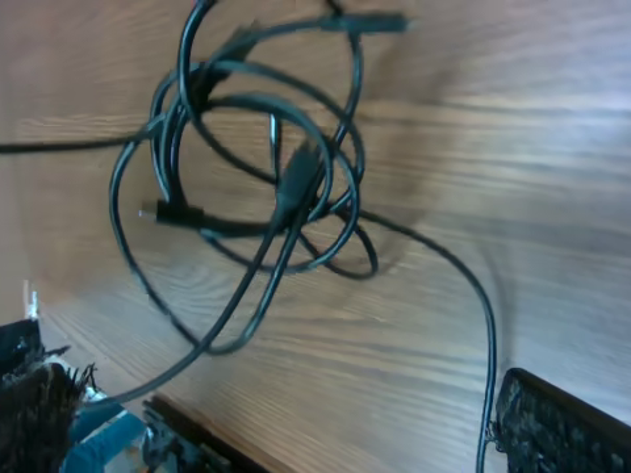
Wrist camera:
Estimate how far from the lens point (544, 49) is. Report lengths in meters. Leave out the unit.
0.237
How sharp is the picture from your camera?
The picture is rather soft and blurry, with little fine detail visible.
Range to point (63, 248)? Report lengths in meters. Leave out the unit.
0.675
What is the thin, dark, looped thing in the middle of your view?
A tangled black cable
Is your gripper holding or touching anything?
A dark cable runs down to the gripper parts at both lower corners, but whether they are gripping it can't be made out for certain.
Point (568, 184) or the plug located at (381, 21): which one is nearer the camera?
point (568, 184)
Find the distance between point (309, 402) and the camera. Report lengths in meters. Leave out the unit.
0.391
